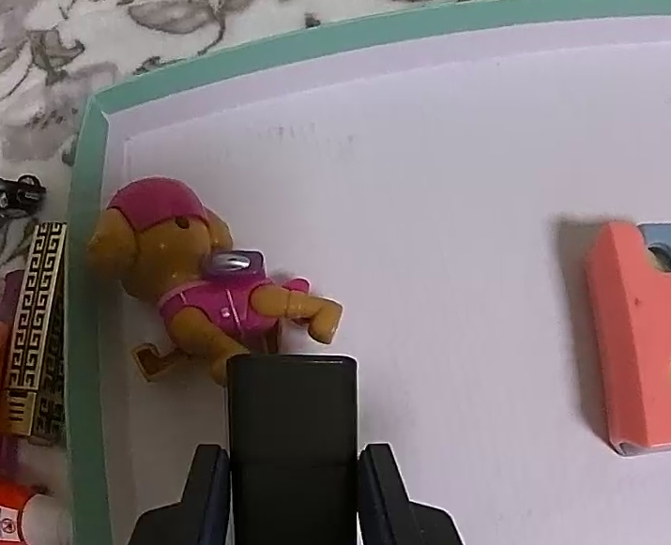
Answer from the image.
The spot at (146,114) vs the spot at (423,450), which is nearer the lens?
The spot at (423,450), by the look of it.
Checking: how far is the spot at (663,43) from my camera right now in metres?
0.218 m or so.
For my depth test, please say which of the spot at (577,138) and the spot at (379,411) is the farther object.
That would be the spot at (577,138).
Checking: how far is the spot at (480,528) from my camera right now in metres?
0.154 m or so.
